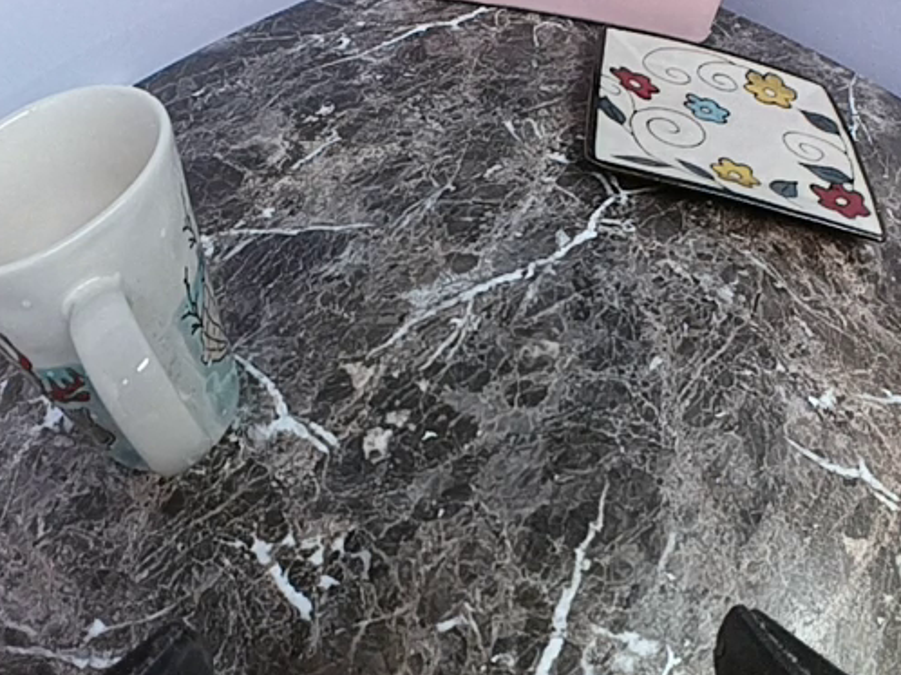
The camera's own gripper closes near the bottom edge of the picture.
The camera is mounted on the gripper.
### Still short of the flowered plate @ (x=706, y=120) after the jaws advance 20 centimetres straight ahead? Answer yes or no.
yes

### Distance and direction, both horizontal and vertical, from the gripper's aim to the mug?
10.8 centimetres left, 3.7 centimetres up

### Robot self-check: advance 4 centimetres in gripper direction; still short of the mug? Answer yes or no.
yes

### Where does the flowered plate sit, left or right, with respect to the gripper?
right

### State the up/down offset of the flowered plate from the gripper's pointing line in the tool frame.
6.2 centimetres up

